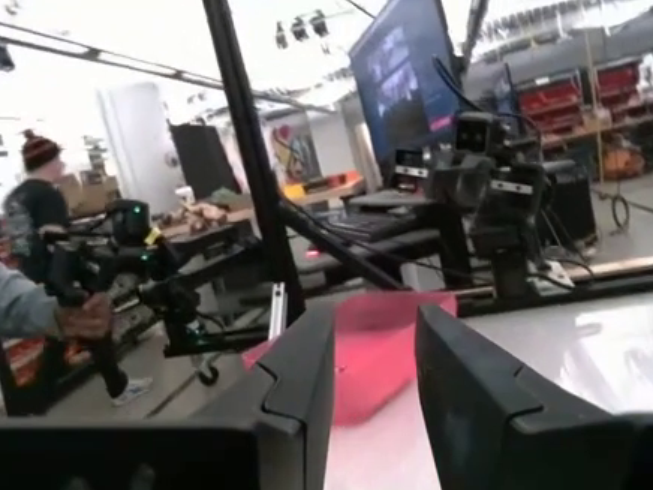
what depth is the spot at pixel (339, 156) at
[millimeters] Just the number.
5023

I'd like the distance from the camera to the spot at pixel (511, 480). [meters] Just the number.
0.063

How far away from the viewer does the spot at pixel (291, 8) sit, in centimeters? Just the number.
496.9

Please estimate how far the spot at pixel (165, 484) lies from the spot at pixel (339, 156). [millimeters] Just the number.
5075

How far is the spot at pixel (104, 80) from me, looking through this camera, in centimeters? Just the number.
448.2

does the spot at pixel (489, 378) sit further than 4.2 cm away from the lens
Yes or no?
Yes

